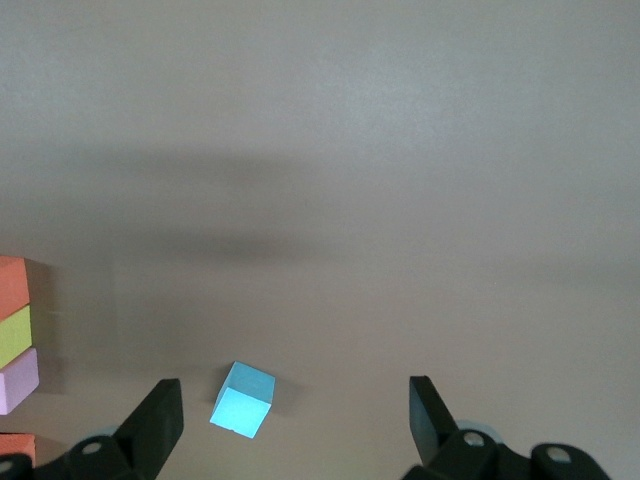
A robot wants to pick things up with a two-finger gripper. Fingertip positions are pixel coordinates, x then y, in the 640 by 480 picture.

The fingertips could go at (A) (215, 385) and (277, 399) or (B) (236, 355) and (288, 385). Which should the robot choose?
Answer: A

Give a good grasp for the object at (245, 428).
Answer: [[215, 386], [271, 409]]

